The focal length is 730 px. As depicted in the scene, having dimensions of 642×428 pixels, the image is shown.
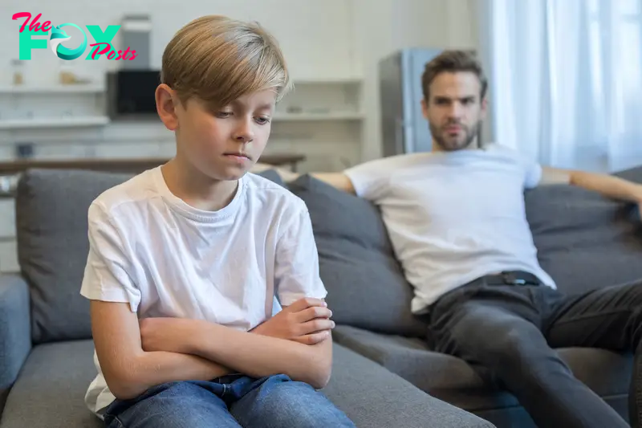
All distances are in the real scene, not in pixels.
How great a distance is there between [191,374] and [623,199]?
1.69 meters

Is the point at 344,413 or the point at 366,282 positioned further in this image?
the point at 366,282

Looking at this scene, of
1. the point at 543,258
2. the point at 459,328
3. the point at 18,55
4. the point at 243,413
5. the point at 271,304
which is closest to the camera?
the point at 243,413

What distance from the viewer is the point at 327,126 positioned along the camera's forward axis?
6012mm

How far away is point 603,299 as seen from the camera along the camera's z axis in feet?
6.12

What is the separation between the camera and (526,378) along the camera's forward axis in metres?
1.52

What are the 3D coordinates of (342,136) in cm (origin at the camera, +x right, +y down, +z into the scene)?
(18, -64, 604)

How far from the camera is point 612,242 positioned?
228cm

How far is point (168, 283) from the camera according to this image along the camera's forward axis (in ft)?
3.92

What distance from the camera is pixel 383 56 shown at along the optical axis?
18.0ft

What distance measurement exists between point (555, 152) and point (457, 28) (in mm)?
1942

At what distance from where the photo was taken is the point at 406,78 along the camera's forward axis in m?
4.33

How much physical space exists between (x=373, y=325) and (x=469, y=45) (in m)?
3.29

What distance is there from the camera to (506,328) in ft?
5.44

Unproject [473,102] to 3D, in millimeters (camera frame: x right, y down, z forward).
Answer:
(485, -356, 2324)

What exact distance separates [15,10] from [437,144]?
173 inches

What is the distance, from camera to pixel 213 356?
3.76 feet

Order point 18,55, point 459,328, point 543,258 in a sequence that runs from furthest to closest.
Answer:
1. point 18,55
2. point 543,258
3. point 459,328

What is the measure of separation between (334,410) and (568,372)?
653 mm

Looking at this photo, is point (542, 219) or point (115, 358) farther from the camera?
point (542, 219)

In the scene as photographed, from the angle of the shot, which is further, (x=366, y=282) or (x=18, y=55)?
(x=18, y=55)

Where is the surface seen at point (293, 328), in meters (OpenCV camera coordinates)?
(-0.05, 0.19, 1.20)

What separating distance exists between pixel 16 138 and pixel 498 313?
15.6 feet
